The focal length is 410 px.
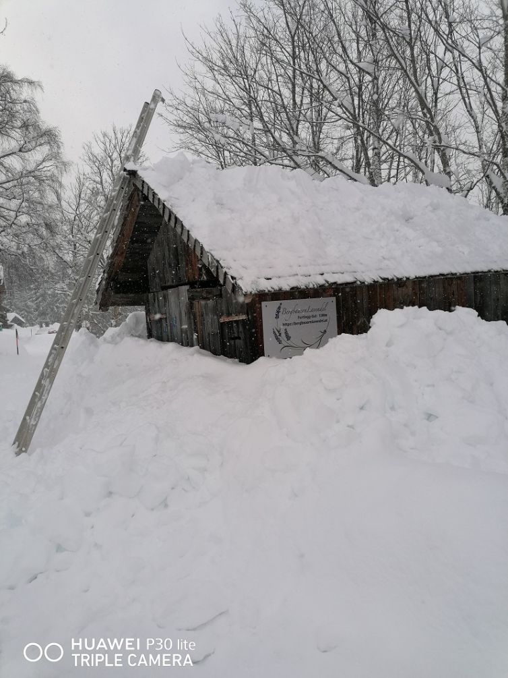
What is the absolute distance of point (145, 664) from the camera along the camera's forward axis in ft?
9.54

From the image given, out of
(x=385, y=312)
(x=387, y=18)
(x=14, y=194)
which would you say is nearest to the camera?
(x=385, y=312)

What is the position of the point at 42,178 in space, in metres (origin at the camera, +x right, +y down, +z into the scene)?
(-8.25, -6.26, 16.03)

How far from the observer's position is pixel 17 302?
191 feet

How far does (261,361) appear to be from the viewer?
21.8 ft

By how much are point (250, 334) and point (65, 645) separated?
16.4 ft

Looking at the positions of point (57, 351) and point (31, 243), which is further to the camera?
point (31, 243)

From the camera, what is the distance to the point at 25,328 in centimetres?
4747

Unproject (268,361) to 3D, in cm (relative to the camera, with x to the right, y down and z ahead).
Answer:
(23, 36, 650)

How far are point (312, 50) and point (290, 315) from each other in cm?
1192

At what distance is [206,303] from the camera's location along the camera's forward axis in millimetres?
8516

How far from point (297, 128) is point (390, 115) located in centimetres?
417

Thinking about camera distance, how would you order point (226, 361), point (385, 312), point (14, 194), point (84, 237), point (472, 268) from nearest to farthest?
point (385, 312) → point (226, 361) → point (472, 268) → point (14, 194) → point (84, 237)

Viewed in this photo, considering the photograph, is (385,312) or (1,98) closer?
(385,312)

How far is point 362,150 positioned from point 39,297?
53206 mm

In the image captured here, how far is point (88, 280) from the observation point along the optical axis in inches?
287

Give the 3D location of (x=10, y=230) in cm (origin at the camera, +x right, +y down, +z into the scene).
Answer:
(-932, -415, 1571)

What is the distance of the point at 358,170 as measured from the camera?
17.6 metres

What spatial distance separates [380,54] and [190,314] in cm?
1239

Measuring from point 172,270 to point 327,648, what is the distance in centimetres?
785

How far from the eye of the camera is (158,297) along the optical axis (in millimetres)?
10648

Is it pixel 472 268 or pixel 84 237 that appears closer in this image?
pixel 472 268

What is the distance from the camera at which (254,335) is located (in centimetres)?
727
